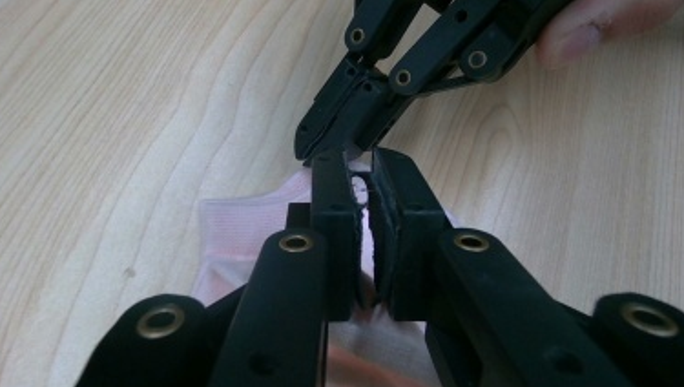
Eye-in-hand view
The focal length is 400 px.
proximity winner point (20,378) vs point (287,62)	Point (20,378)
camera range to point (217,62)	18.5 centimeters
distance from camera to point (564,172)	17.1 centimeters
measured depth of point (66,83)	17.7 centimeters
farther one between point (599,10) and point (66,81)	Point (66,81)
